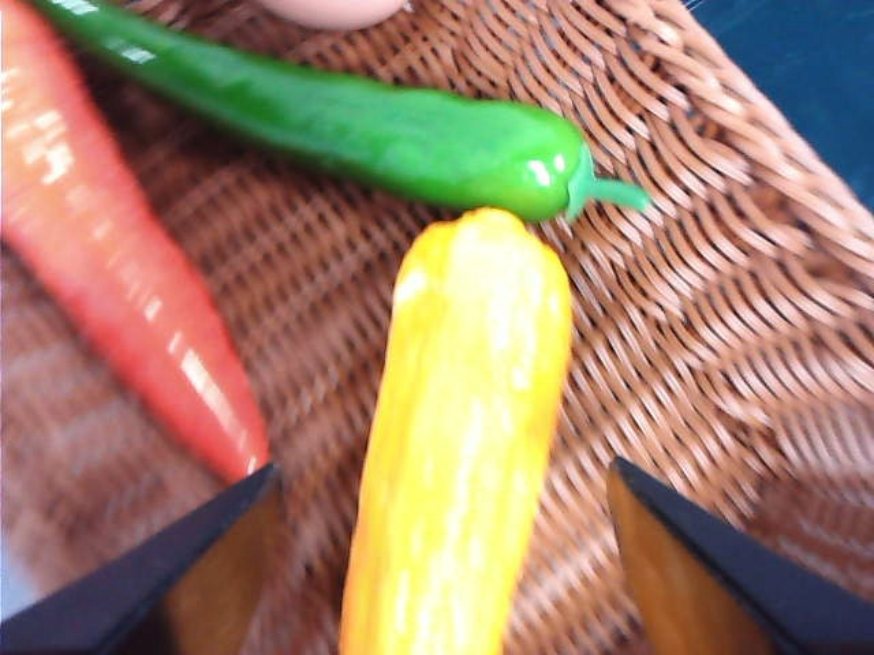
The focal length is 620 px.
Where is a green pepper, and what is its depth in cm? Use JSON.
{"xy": [383, 128], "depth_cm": 17.5}
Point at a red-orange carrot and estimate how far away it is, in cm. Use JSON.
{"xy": [123, 274], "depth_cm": 16.4}
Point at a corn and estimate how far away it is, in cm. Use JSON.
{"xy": [464, 437], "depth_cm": 14.4}
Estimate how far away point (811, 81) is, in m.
0.21
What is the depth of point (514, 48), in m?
0.18
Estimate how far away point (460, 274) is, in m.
0.15
